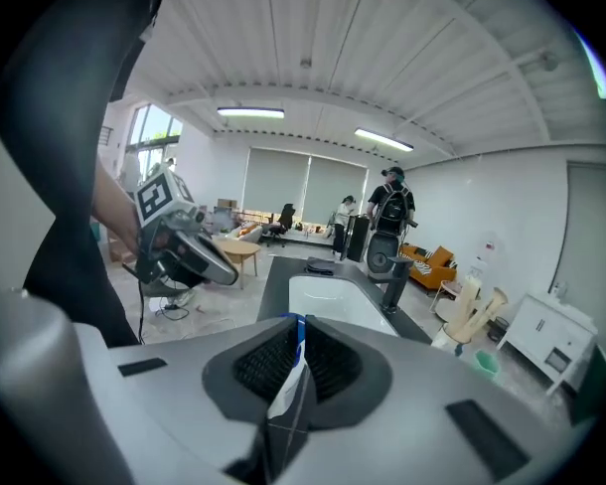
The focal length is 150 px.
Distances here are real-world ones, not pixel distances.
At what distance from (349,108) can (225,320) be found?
311.3cm

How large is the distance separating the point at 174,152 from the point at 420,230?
699.9 cm

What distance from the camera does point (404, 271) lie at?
1.373 ft

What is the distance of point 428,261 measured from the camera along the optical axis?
2631 mm

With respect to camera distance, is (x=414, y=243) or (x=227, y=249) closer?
(x=227, y=249)

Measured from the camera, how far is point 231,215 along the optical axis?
136.96 inches

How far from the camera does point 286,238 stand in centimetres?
395.8

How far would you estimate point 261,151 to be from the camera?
3597 mm

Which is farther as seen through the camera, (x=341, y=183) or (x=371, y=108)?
(x=341, y=183)

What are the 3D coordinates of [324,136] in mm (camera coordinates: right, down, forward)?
(547, -2716, 3355)

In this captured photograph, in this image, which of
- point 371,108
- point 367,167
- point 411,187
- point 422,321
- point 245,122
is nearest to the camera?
point 422,321

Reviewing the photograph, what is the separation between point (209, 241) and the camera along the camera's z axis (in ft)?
0.755

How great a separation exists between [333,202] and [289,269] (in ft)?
11.953

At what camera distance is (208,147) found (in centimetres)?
336.4

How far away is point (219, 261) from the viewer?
19.5 centimetres

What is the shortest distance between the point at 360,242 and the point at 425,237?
5.245 feet

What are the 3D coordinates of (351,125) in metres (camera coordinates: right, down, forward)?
(1.022, -2.480, 2.625)
